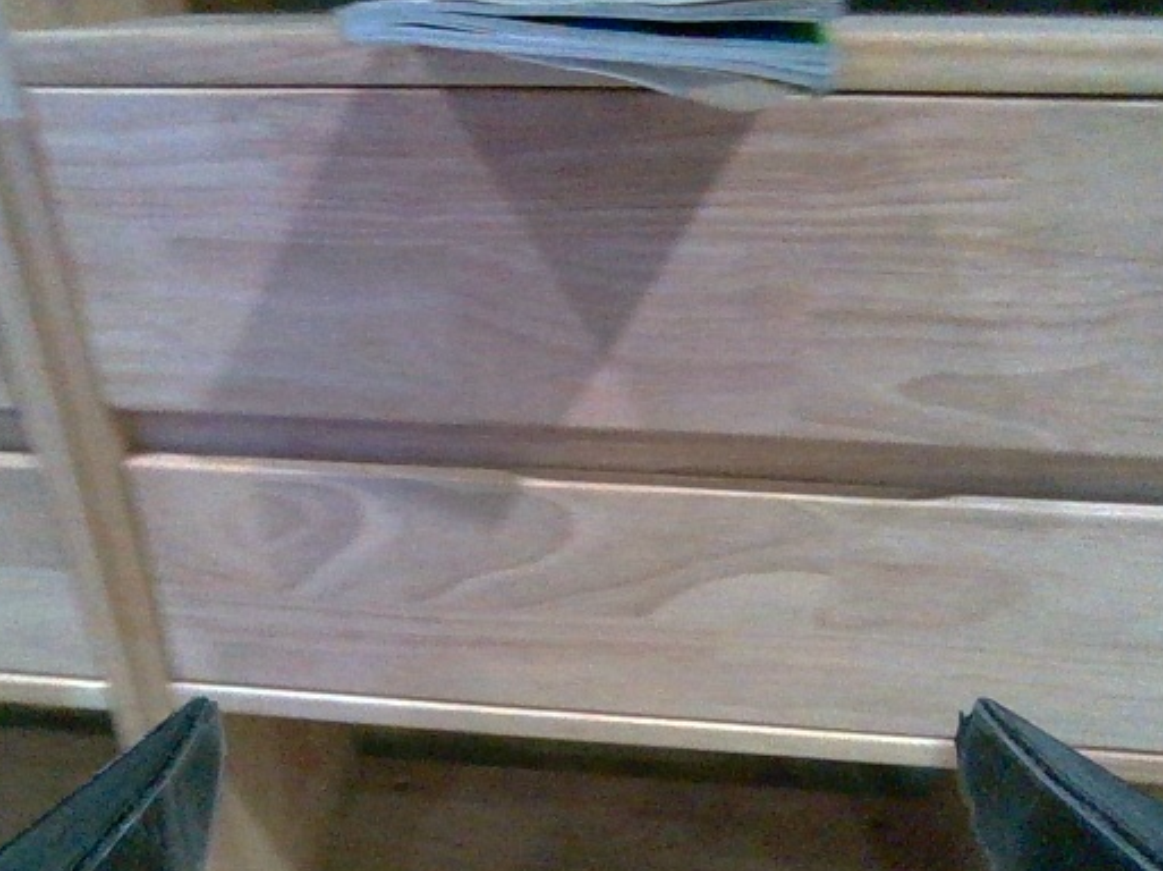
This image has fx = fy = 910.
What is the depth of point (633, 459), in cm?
40.8
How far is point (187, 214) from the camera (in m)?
0.364
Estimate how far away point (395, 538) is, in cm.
44.2
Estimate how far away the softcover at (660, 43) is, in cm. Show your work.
Real size ≈ 16.0 cm
Endpoints: (359, 43), (833, 43)
Size in pixels = 833 − 359 = 474 px
Depth = focal length × real size / size in pixels = 910 × 16.0 / 474 = 30.7 cm
